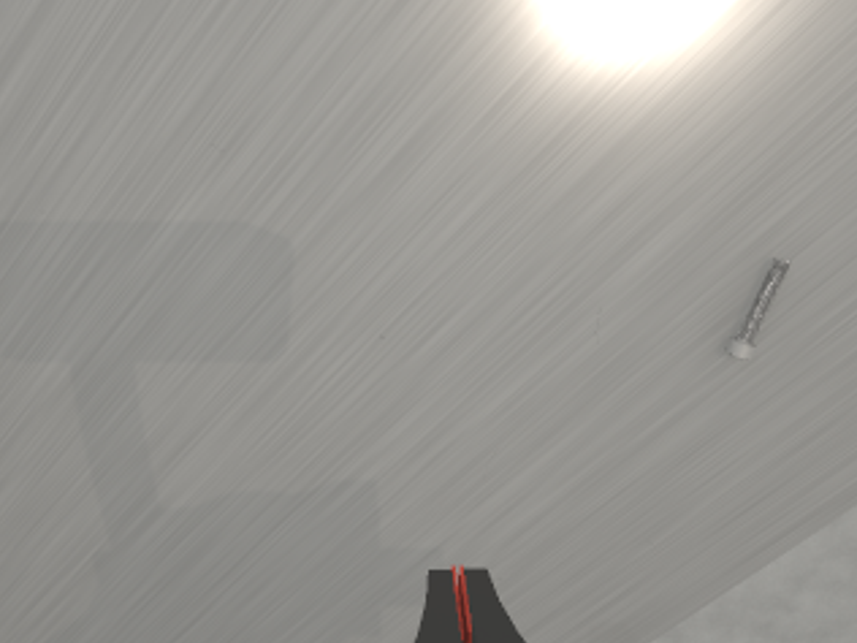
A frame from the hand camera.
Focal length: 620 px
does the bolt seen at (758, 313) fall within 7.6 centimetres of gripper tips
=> no
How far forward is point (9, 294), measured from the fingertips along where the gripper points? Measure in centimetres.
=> about 8.2 centimetres
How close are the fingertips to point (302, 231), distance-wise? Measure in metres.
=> about 0.111 metres
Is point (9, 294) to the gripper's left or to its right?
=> left
